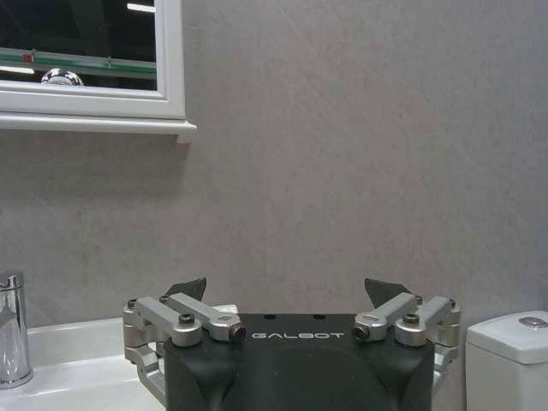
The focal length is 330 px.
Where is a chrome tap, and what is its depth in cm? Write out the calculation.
Position in the image: (15, 372)
Opposite edges: (16, 271), (16, 386)
Size in pixels = 386 - 271 = 115 px
True size ≈ 19.3 cm
Distance = focal length × true size / size in pixels = 330 × 19.3 / 115 = 55.4 cm
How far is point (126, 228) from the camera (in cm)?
68.0
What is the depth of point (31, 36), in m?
0.564
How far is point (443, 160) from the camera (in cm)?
92.8
